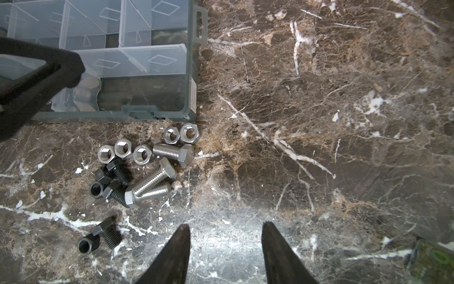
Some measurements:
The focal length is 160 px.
gripper advance to level with the black nut seen at <104, 176> - 99 millimetres
the black nut seen at <104, 176> side-to-side offset - 150 millimetres to the left
the short black hex-head bolt seen at <104, 229> left-right offset - 147 millimetres to the left
